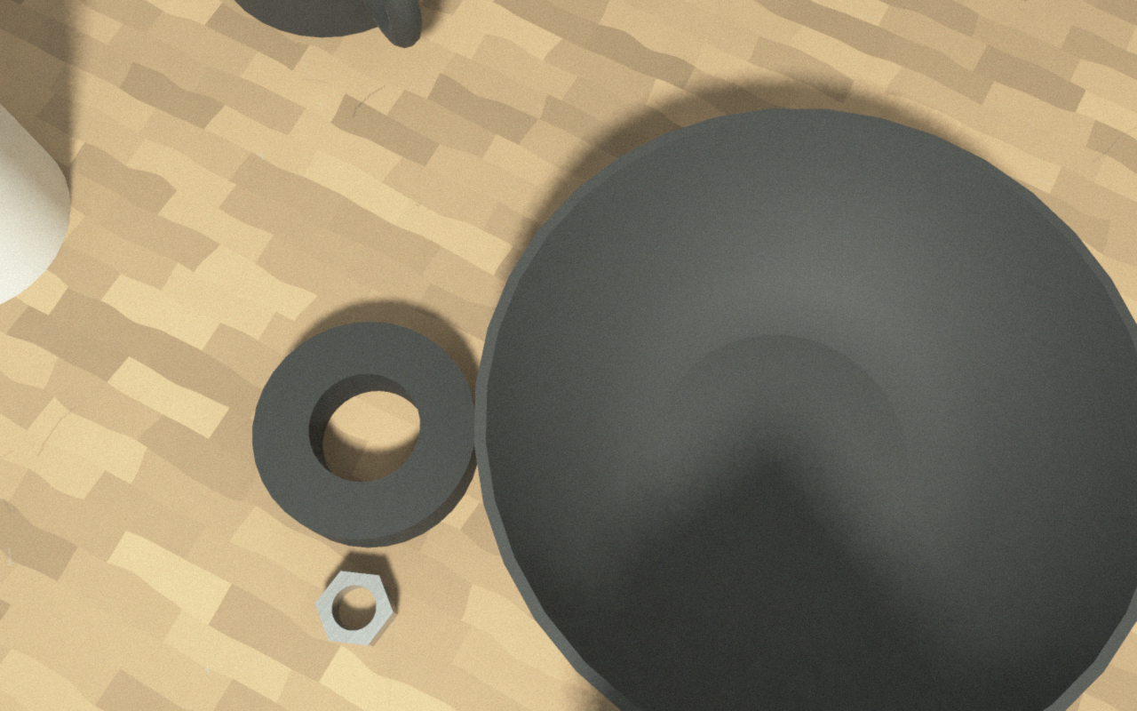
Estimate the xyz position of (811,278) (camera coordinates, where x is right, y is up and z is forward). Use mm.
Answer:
(76, 24, 322)

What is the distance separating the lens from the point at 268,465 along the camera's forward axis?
11.57 inches

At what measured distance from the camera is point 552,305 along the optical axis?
0.957 ft

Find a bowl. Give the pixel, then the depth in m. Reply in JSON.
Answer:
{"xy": [814, 427], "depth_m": 0.314}

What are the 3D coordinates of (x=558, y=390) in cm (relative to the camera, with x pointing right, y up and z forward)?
(-0.3, -1.0, 29.7)

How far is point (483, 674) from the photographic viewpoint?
0.296 m

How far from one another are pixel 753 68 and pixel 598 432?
0.469ft

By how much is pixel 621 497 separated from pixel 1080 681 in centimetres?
12.6

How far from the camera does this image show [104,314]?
0.327m

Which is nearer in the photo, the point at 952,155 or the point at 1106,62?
the point at 952,155

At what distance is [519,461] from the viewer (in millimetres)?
277

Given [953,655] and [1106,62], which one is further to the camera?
[1106,62]

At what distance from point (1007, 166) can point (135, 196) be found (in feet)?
0.952

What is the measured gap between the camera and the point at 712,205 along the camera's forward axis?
0.309 meters

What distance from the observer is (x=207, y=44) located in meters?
0.357

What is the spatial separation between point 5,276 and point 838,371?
0.259 meters

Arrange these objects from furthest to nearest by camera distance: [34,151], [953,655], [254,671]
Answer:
1. [34,151]
2. [254,671]
3. [953,655]

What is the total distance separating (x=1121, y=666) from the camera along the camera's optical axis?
0.298 metres
